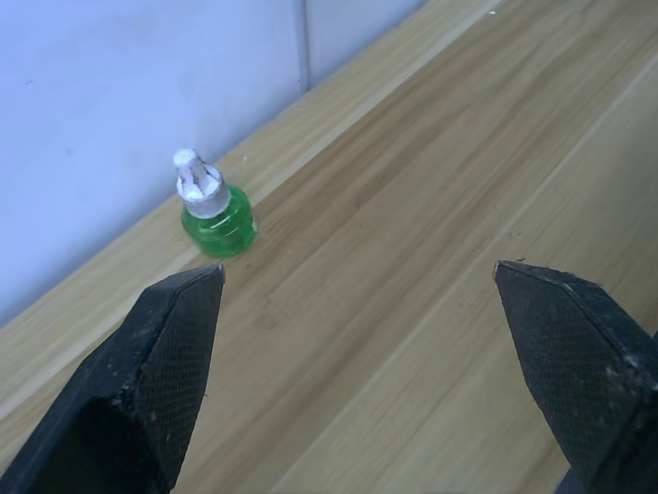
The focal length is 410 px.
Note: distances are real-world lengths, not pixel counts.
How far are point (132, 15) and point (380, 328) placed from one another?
222 mm

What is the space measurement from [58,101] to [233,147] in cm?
13.3

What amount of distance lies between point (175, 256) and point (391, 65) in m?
0.236

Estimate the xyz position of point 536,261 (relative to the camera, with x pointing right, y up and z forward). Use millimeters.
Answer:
(127, -12, 249)

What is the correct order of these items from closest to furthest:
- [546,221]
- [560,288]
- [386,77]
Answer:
[560,288]
[546,221]
[386,77]

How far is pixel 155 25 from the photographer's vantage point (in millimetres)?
231

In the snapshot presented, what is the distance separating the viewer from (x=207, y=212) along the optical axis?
0.236m

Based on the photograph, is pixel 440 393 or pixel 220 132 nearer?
pixel 440 393

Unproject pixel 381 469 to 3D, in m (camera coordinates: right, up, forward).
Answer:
(0.027, -0.114, 0.203)

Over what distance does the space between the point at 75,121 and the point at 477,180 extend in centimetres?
25.4

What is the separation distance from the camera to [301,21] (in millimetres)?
306

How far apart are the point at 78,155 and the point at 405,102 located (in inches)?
9.23

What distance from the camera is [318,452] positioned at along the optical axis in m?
0.209

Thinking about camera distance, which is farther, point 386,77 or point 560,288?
point 386,77

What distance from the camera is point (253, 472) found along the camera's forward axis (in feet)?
0.678

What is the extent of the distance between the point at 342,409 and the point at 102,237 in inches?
8.12

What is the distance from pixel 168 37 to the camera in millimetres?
240

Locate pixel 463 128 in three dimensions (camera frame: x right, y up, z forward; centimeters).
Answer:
(10.1, 8.6, 30.5)

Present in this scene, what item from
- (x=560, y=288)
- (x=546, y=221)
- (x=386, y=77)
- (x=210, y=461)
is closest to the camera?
(x=560, y=288)

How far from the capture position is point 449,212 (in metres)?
0.270

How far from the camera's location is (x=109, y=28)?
0.704ft

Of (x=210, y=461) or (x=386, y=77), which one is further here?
(x=386, y=77)

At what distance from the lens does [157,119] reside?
268mm
